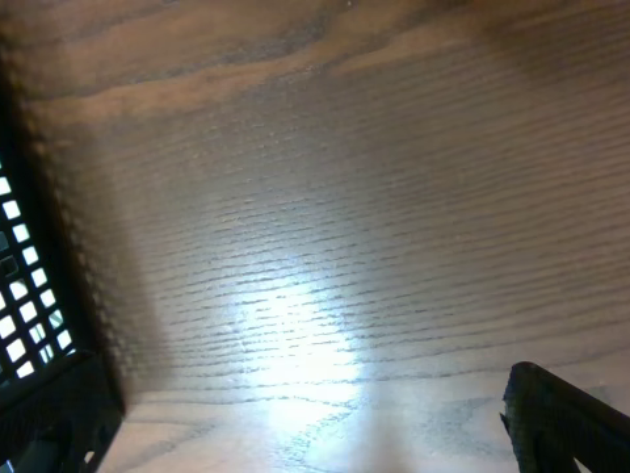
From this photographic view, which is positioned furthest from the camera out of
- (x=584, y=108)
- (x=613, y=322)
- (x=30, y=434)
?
(x=613, y=322)

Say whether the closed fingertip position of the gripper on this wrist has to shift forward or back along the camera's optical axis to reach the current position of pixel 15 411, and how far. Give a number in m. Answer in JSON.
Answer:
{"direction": "back", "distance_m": 0.026}

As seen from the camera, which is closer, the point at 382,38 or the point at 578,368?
the point at 382,38

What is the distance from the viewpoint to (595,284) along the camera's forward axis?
0.682 feet

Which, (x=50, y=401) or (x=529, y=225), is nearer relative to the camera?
(x=50, y=401)

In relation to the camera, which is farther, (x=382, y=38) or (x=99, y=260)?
(x=99, y=260)

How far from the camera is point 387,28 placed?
0.18 m

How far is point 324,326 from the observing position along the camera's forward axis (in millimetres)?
232

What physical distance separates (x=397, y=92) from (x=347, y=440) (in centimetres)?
19.7

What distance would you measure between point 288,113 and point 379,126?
0.143 ft

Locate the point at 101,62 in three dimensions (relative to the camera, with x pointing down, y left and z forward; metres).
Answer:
(-0.085, 0.105, 0.204)

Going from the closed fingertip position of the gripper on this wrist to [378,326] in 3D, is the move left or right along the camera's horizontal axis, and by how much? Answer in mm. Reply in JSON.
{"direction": "right", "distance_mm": 37}

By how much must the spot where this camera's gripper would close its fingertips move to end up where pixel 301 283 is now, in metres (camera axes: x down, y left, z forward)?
(-0.010, 0.004, 0.131)

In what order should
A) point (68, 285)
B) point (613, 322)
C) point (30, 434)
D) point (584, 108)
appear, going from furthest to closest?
point (68, 285) > point (613, 322) > point (584, 108) > point (30, 434)

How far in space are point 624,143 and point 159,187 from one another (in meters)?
0.22

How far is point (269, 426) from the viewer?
25.7 centimetres

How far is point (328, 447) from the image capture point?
0.842 feet

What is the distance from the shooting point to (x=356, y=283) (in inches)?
8.77

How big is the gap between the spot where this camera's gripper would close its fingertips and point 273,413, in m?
0.18

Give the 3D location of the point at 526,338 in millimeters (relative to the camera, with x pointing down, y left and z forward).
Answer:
(52, -108, 221)

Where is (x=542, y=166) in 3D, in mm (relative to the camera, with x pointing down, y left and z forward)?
(-32, -103, 195)

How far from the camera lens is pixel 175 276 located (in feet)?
0.77

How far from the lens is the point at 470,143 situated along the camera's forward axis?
19.6 cm

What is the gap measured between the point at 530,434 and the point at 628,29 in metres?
0.17

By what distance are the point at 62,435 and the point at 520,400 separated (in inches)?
3.66

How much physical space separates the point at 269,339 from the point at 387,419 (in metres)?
0.08

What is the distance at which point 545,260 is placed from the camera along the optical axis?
0.21 m
